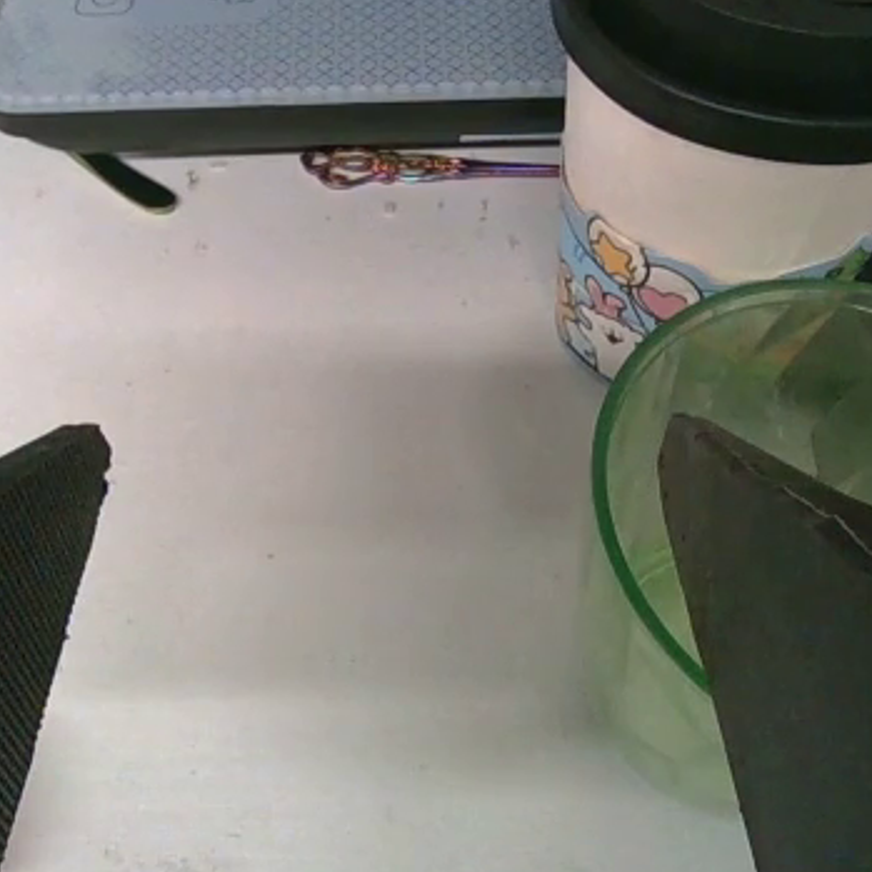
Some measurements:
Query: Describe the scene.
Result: A gripper with two dark fingers is over a white surface. On the right are a see-through green cup and a pale cup with a black lid and a cartoon-print band. At the back are a grey patterned object with a dark edge and a thin, shiny multicoloured item with an ornate end.
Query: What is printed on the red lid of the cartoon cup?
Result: The lid on the cartoon cup is black, not red.
Query: Is the separation between the lidded paper cup seen at x=775, y=78 and the tool tip below 4 centimetres? Reply YES or NO.
Result: NO.
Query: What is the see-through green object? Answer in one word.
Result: Cup
